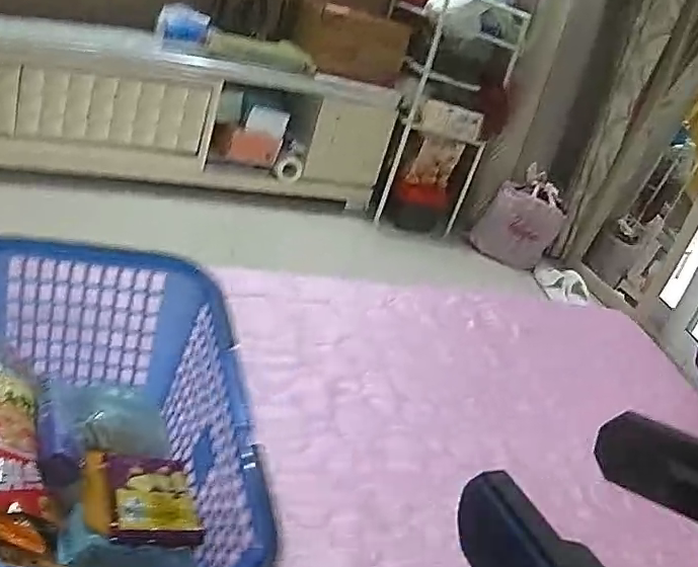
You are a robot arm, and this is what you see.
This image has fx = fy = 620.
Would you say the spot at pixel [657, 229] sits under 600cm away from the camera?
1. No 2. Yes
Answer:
2
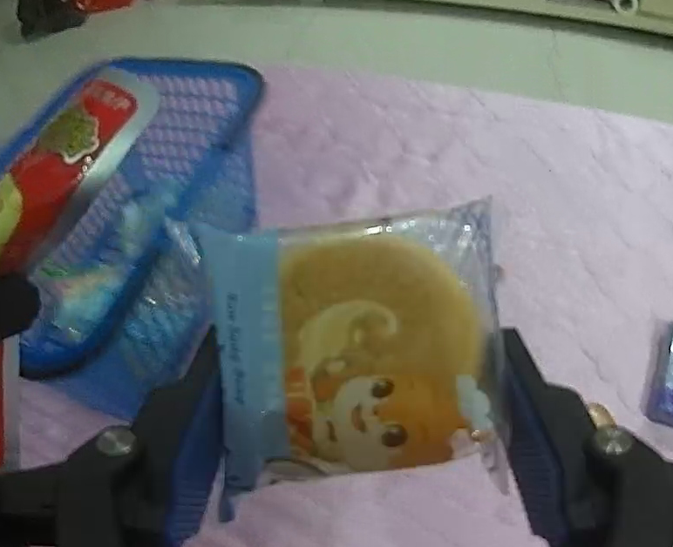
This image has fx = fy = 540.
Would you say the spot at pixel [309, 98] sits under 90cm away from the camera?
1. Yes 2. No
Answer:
1
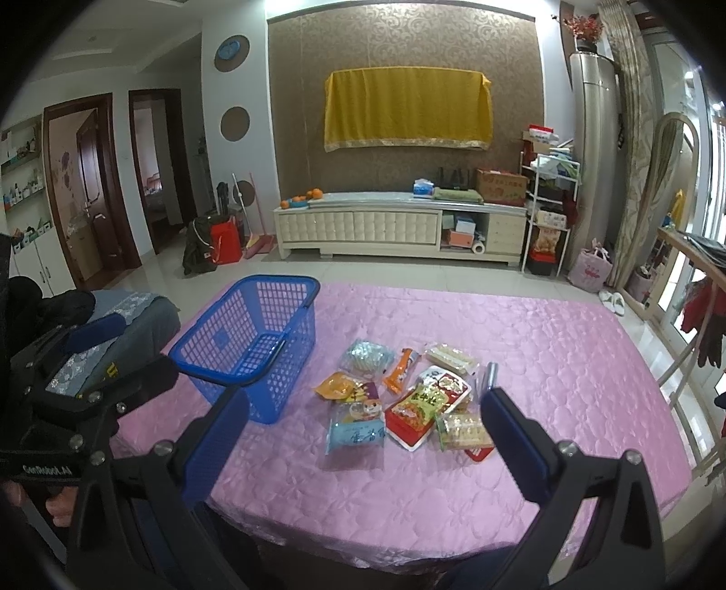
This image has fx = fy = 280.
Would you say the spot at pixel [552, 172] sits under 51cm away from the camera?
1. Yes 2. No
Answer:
2
